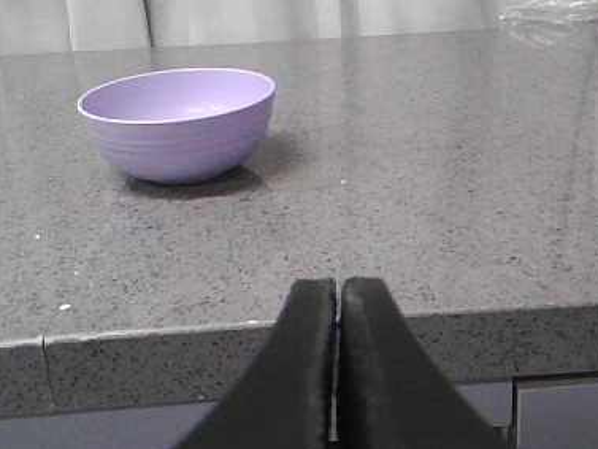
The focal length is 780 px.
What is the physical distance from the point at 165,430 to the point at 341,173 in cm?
20.9

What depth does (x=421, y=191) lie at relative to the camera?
1.658 ft

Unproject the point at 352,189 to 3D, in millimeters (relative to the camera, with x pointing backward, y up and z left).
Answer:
(-516, 23, -35)

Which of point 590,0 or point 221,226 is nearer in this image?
point 221,226

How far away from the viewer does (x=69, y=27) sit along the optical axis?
96.0 centimetres

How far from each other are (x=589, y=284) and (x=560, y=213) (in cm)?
8.4

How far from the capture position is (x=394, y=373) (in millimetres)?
90

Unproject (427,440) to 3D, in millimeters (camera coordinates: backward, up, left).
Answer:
(-77, -20, -12)

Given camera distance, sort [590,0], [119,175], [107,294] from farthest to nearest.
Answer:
[590,0], [119,175], [107,294]

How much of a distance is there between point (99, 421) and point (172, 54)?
0.588m

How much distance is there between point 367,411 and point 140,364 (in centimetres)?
31.4

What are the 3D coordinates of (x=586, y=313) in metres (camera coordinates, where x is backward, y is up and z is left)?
(-0.377, -0.042, -0.137)

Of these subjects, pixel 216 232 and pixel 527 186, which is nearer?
pixel 216 232

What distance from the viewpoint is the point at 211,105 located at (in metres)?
0.599

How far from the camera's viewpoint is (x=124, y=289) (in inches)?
16.47

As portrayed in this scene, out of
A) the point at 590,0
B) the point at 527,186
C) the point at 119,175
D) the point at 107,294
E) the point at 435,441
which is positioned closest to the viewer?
the point at 435,441

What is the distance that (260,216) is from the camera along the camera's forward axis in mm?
487

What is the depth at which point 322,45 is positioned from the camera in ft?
3.031

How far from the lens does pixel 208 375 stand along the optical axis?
389mm

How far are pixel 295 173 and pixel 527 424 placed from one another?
223mm

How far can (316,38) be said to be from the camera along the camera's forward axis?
3.132ft

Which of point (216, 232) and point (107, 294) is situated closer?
point (107, 294)

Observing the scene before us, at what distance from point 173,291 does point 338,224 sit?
0.109 metres
